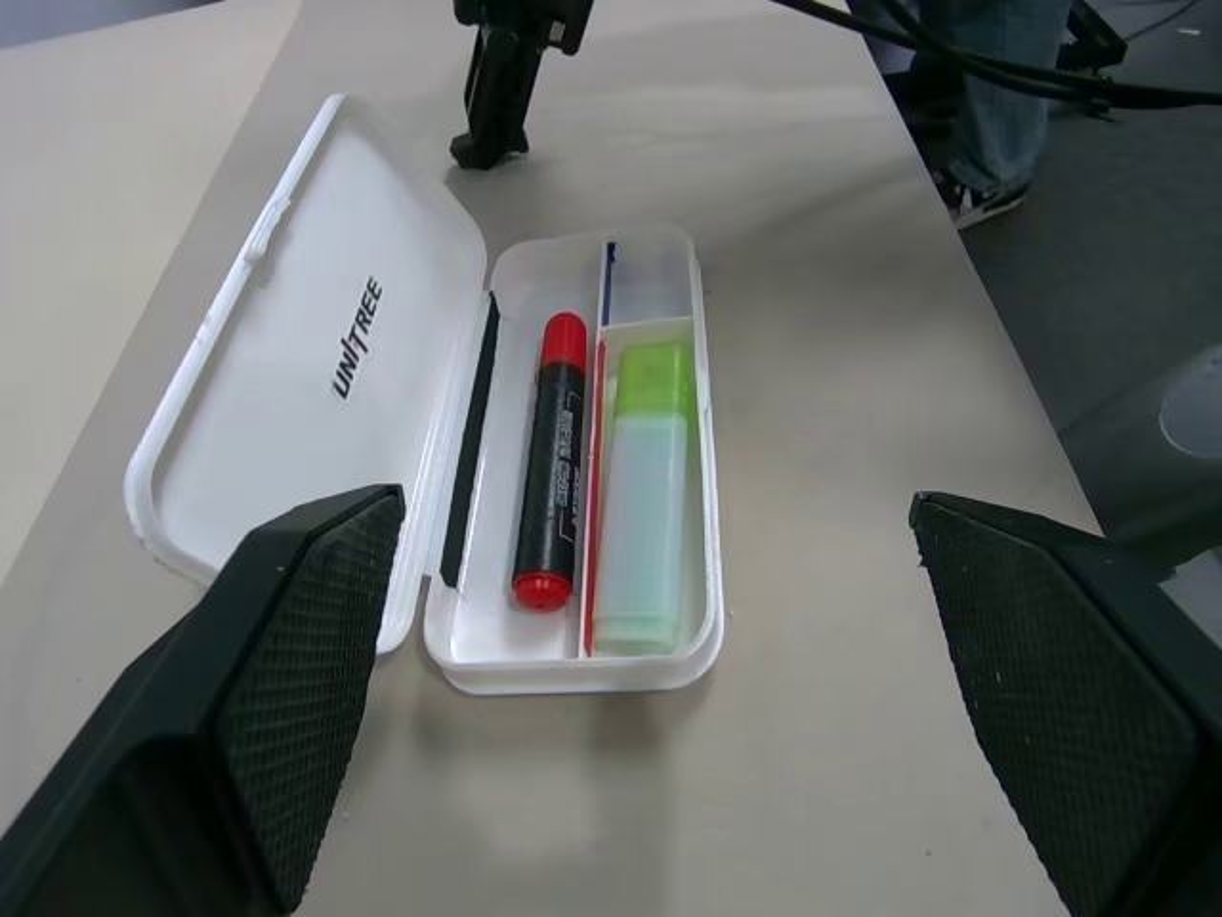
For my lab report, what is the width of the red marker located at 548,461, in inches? 0.6 inches
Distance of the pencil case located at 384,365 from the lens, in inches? 8.2 inches
